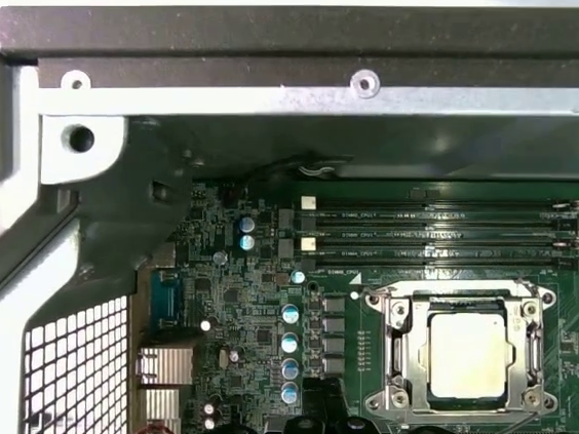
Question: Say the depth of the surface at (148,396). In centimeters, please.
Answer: 18.4 centimeters.

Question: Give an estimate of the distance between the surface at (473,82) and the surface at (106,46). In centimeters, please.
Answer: 6.3 centimeters.

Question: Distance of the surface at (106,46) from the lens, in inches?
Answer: 2.7 inches.

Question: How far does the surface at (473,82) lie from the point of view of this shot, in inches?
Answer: 2.8 inches.

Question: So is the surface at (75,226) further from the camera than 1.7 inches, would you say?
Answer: Yes.

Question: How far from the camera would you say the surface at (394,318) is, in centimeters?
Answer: 21.1 centimeters.

